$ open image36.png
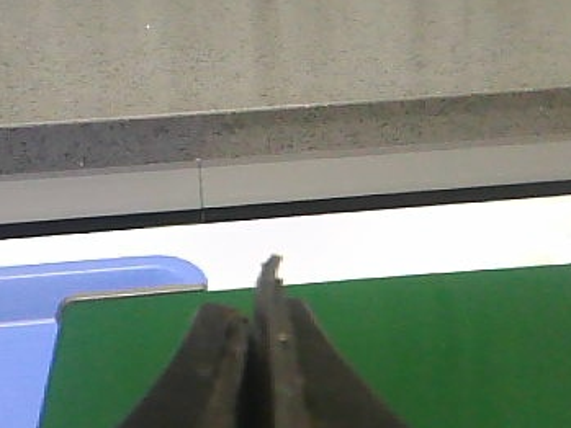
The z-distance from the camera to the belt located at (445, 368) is 38.5cm.
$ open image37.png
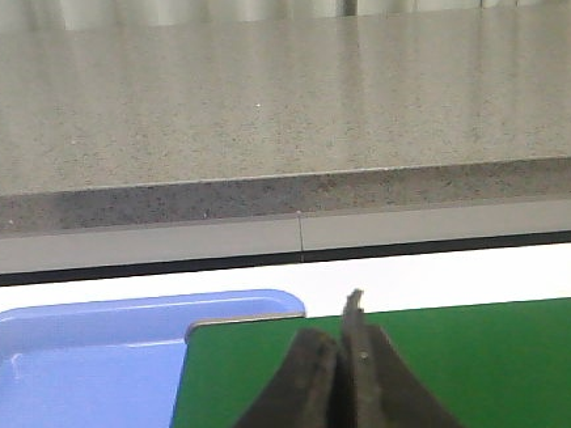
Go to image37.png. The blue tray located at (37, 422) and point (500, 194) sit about 42.3cm from each other.
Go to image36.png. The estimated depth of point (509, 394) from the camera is 37.1cm.
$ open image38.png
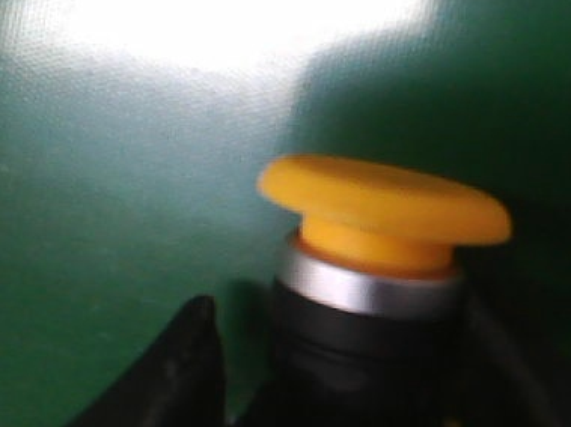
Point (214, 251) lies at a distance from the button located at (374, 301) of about 4.5cm.
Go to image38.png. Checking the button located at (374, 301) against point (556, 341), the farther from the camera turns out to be point (556, 341).
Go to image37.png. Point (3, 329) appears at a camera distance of 52.7cm.
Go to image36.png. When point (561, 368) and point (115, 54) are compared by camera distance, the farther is point (115, 54).
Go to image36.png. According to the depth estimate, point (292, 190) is 62.2cm from the camera.
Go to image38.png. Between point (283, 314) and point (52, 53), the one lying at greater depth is point (52, 53).
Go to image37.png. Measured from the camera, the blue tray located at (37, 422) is 46.8cm away.
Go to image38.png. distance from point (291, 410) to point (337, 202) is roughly 2.9cm
